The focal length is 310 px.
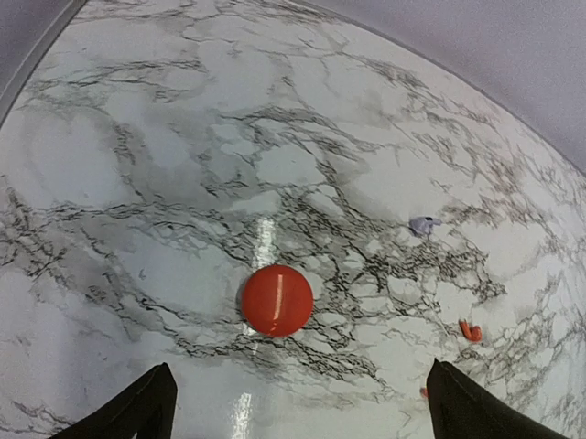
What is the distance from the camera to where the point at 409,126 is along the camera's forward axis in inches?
12.56

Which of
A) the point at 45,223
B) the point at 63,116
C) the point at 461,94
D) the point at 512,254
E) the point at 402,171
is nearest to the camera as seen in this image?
the point at 45,223

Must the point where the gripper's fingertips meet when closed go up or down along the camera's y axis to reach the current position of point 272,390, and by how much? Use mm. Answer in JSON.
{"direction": "down", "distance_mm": 65}

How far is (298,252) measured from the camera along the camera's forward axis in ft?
0.77

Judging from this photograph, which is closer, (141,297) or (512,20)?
(141,297)

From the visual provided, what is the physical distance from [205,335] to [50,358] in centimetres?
11.7

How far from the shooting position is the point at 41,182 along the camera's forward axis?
0.588 ft

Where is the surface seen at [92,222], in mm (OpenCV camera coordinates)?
(-147, -2, 188)

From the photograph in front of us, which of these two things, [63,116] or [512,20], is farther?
[512,20]

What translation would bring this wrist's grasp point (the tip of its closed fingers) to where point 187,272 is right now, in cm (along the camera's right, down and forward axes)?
(-7.8, -2.1, 11.0)

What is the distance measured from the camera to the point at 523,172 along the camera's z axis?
0.40m

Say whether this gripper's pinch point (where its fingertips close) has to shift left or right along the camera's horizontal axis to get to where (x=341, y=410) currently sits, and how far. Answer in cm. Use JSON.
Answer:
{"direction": "right", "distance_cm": 3.2}

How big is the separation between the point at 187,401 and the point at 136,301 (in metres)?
0.08

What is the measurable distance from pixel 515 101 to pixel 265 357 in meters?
0.59

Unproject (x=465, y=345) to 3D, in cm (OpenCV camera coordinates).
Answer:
(16.8, 12.1, 26.6)

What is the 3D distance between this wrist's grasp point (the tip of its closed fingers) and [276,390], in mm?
126

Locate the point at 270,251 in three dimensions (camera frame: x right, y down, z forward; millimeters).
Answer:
(-21, 19, 228)

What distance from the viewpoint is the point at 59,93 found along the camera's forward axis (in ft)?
0.65

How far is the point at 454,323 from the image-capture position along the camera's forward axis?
0.877 feet

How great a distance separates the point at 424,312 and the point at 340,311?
8.7cm

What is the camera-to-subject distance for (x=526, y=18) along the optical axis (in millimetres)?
291

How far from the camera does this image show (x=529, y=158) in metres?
0.42

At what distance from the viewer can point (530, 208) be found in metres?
0.38

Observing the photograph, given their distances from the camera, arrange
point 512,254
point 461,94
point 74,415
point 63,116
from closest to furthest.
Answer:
1. point 74,415
2. point 63,116
3. point 512,254
4. point 461,94

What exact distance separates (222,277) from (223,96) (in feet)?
0.51

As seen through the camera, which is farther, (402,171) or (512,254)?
(512,254)
